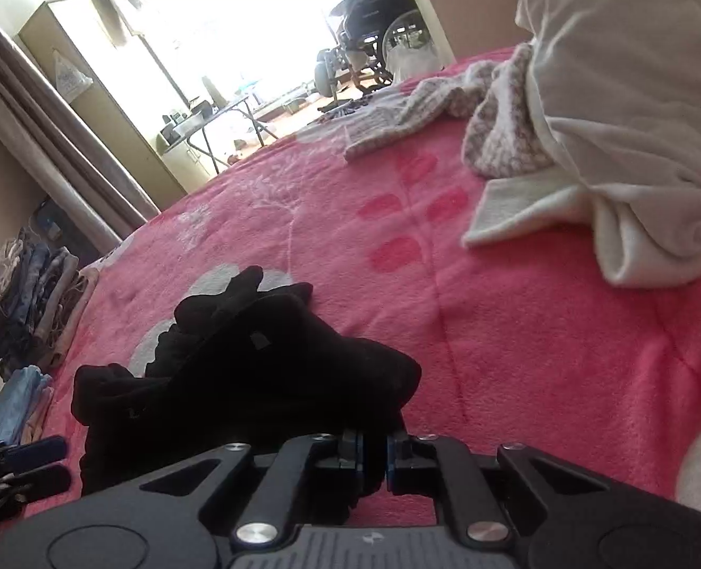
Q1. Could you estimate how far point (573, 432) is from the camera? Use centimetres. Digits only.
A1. 16

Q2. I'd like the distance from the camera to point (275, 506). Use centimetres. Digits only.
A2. 6

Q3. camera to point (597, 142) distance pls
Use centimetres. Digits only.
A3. 20

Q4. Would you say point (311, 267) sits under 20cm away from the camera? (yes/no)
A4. No.

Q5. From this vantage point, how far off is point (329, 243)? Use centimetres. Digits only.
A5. 39

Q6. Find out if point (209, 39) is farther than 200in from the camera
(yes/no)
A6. No.

